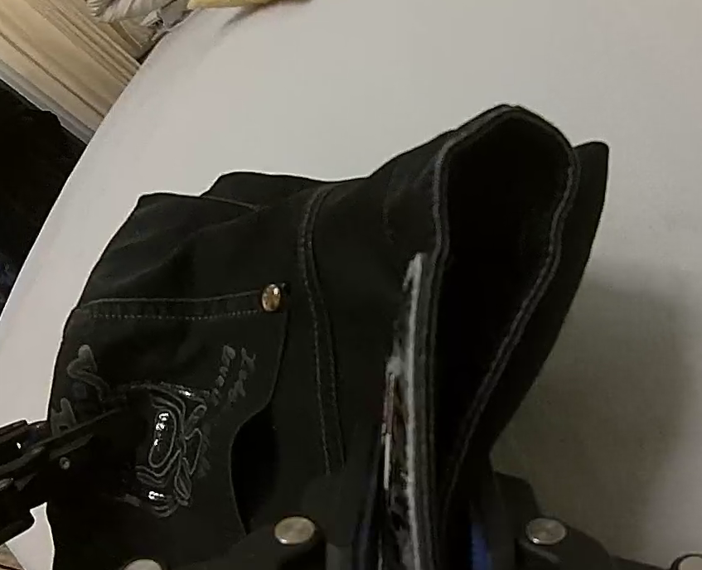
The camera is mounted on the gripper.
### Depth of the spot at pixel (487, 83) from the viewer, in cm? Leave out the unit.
35.7

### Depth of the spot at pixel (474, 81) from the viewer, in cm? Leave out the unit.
36.8

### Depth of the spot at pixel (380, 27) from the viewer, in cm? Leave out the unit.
51.7

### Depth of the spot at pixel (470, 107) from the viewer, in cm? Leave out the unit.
35.5

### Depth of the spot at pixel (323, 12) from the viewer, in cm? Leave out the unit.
65.2

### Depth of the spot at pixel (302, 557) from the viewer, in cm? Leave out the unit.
7.5

